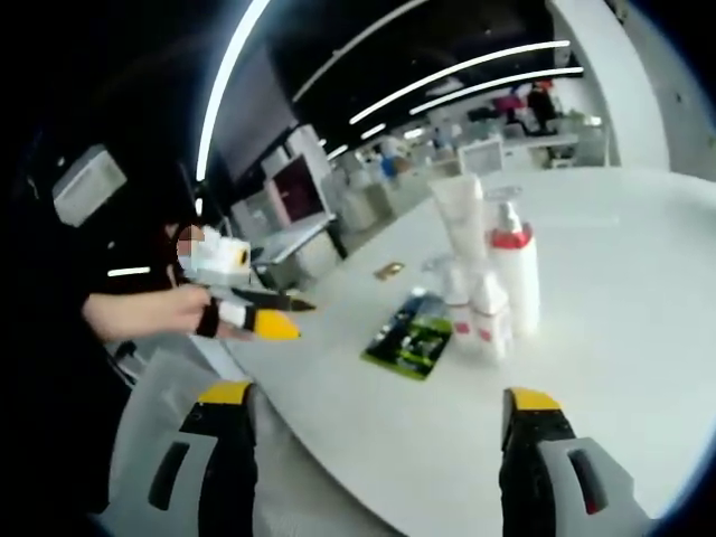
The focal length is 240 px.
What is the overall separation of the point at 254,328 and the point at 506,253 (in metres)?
0.255

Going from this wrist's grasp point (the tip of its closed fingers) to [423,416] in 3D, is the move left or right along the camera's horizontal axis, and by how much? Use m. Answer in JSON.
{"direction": "right", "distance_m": 0.041}

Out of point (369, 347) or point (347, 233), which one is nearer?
point (369, 347)

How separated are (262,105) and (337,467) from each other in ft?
2.790

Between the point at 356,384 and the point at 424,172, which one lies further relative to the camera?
the point at 424,172

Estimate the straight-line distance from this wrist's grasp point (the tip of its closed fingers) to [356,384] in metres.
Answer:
0.181

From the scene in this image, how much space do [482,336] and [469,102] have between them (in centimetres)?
441.6

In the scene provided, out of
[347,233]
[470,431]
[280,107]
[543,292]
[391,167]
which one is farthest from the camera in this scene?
[347,233]

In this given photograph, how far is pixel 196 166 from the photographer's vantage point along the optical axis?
8.545 ft

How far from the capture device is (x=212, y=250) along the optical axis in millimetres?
249

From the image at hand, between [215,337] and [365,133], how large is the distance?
465.4 centimetres

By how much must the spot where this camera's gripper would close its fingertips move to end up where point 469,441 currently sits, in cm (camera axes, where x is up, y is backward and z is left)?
(-8.9, -3.5, -7.5)

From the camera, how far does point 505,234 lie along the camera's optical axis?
0.188 metres

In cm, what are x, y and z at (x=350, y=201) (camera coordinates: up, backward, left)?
(121.7, -353.7, 33.3)

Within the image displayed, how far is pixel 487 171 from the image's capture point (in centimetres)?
161.0

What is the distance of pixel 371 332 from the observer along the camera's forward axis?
14.54 inches

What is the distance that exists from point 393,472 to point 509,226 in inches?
9.77

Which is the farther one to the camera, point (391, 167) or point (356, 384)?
point (391, 167)

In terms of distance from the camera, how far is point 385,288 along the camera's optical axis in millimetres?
478

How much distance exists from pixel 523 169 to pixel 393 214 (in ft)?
6.155

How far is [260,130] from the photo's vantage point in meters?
0.584

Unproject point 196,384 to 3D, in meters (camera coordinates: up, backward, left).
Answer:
(-0.150, -0.247, 0.253)

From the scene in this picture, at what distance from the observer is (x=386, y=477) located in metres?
0.162

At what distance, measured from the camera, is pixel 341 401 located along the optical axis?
0.888 feet

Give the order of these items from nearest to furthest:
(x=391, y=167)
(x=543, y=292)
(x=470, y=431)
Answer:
1. (x=470, y=431)
2. (x=543, y=292)
3. (x=391, y=167)

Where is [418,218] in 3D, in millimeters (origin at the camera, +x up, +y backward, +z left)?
(216, -802, -164)

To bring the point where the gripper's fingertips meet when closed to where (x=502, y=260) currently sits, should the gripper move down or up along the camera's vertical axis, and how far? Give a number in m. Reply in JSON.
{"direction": "up", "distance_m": 0.074}
